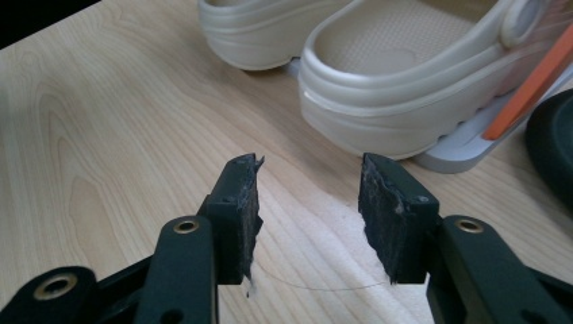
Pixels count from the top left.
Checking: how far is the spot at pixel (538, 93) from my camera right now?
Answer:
I'd say 6.1 in.
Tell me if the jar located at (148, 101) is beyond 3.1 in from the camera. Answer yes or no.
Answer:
I don't see any jar in this image.
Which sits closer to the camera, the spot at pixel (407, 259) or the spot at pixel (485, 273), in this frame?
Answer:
Looks like the spot at pixel (485, 273).
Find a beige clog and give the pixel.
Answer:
(406, 74)
